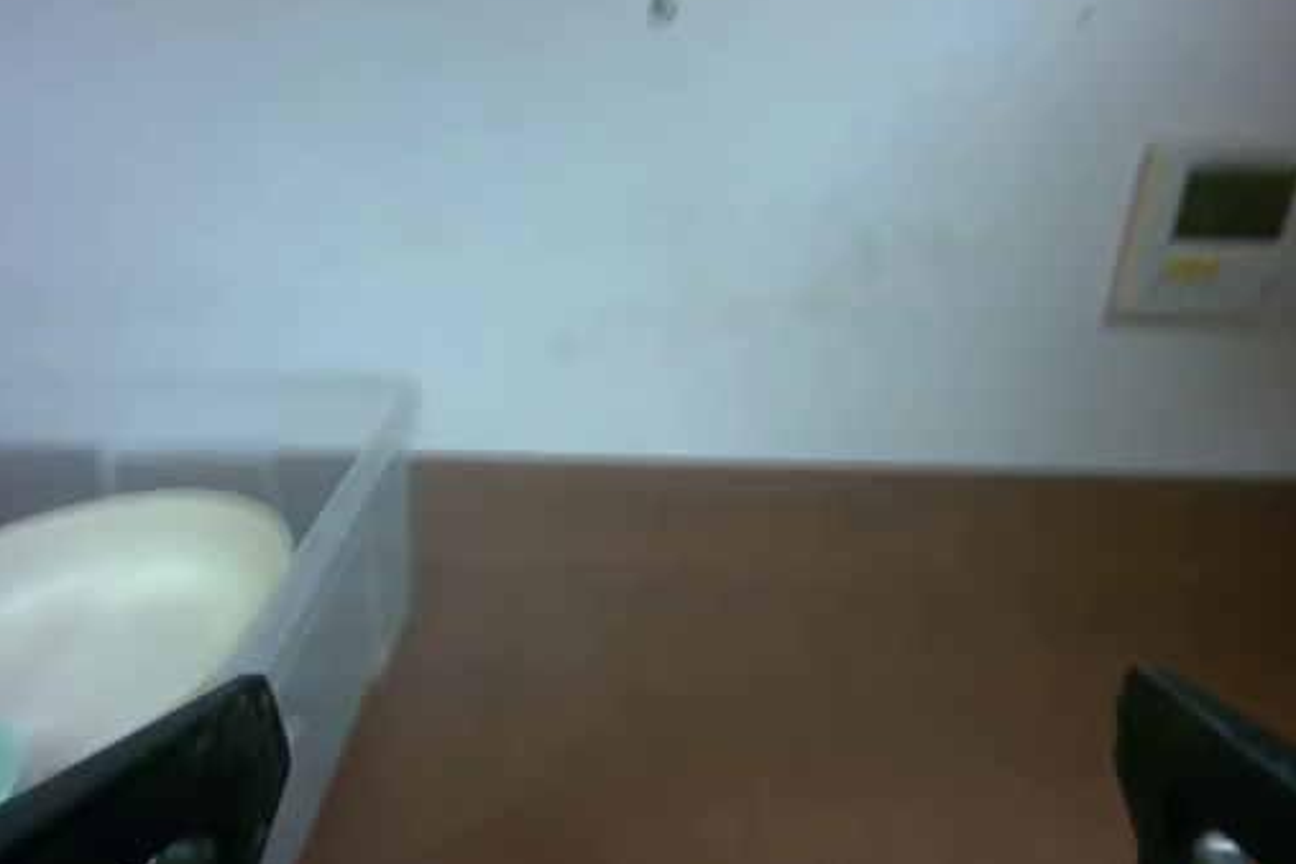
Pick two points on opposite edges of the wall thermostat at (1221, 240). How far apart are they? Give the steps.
Actual size: about 12.6 cm
Opposite edges: (1221, 144), (1221, 315)
Size in pixels = 315 - 144 = 171 px
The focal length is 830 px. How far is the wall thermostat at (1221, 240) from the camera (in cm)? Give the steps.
Depth = focal length * actual size / size in pixels = 830 * 12.6 / 171 = 61.2 cm
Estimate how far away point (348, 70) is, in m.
0.560
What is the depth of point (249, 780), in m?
0.088
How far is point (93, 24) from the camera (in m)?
0.549
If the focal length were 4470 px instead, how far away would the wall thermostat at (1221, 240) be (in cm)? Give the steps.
Depth = focal length * actual size / size in pixels = 4470 * 12.6 / 171 = 329.4 cm
